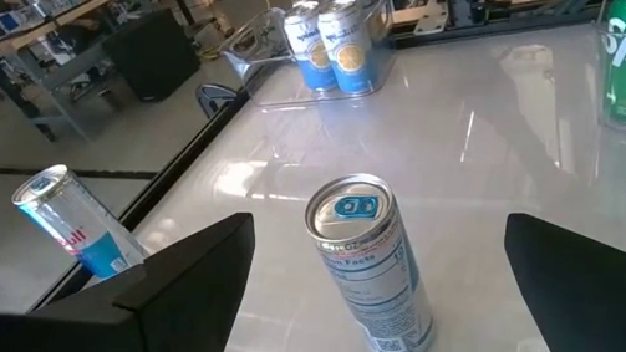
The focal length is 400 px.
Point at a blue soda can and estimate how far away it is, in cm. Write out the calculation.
Location: (303, 35)
Opposite edges: (299, 2), (317, 90)
Span in the image = √((317 - 299)² + (90 - 2)²) = 90 px
True span ≈ 13.1 cm
Distance = focal length × true span / span in the image = 400 × 13.1 / 90 = 58.2 cm
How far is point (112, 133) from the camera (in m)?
3.282
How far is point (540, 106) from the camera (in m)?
0.454
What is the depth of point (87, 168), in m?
2.923
